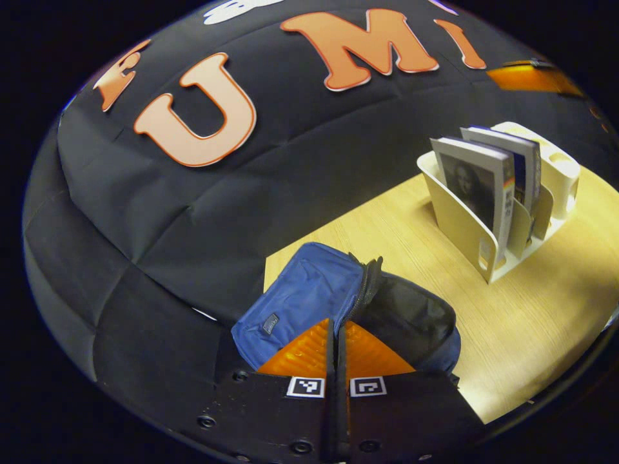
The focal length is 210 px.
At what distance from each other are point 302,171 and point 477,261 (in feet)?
1.622

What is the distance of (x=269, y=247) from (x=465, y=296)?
616mm

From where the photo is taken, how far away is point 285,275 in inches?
17.08

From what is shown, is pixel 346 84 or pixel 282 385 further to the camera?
pixel 346 84

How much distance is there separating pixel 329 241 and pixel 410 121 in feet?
1.613

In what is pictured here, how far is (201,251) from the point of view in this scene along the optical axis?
0.625 meters

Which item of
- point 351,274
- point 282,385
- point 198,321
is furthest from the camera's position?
point 198,321

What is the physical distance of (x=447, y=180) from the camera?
0.327m

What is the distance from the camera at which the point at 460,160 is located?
247 millimetres

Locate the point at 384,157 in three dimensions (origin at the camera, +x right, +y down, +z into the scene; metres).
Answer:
(0.221, -0.258, 0.555)

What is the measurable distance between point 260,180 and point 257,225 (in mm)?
174

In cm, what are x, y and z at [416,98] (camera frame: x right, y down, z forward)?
(29.5, -44.9, 41.8)

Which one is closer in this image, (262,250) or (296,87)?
(296,87)

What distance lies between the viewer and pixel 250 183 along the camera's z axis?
0.554 m

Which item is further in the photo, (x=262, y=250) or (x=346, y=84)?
(x=262, y=250)

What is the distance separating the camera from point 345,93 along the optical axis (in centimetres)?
40.0

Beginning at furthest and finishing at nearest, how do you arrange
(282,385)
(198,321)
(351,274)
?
(198,321) → (351,274) → (282,385)

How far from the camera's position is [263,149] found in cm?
49.0

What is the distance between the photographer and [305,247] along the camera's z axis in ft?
1.495

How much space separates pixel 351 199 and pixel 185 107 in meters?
0.584

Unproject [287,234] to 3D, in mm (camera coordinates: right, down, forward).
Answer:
(-76, 8, 695)

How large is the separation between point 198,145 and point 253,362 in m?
0.575

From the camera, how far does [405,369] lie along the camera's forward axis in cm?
6.9
